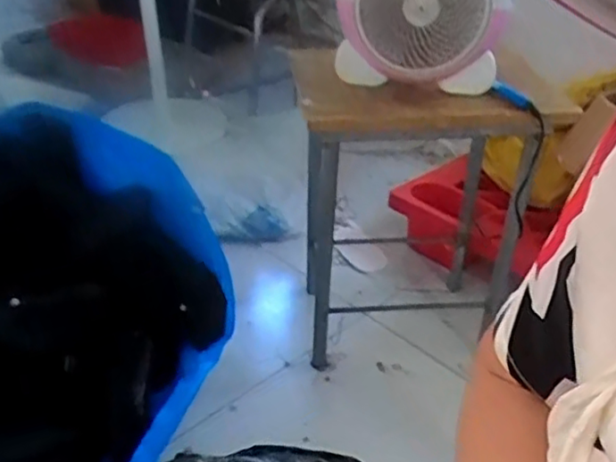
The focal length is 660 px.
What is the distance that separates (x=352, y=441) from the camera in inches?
44.69

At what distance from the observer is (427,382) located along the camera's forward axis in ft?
4.045

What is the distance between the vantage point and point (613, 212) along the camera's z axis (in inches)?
10.62

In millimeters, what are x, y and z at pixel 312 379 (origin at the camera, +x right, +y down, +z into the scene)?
(7, 269, 1195)

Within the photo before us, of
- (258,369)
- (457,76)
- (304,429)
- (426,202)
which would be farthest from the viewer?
(426,202)

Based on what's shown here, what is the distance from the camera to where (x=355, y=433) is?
1.140 meters

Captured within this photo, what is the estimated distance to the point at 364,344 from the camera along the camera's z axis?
4.163ft

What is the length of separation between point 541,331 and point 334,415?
0.825 metres

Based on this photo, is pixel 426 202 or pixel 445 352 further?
pixel 426 202

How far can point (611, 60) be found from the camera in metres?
1.321

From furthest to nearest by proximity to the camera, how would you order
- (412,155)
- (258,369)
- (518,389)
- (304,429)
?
(412,155) → (258,369) → (304,429) → (518,389)

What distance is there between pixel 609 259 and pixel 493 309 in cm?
95.5

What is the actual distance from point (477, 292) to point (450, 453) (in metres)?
0.393

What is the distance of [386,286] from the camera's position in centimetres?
147.0

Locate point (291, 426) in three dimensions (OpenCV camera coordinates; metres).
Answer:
(-0.028, 0.327, 1.102)

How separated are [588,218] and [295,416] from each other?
35.80 inches

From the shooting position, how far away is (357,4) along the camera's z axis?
3.195 ft

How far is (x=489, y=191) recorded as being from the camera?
4.863 feet

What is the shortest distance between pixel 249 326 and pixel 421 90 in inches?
23.41

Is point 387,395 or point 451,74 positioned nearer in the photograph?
point 451,74

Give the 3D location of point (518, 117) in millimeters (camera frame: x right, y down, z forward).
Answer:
(315, -171, 991)

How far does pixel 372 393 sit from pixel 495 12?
0.671 metres

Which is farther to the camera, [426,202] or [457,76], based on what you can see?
[426,202]
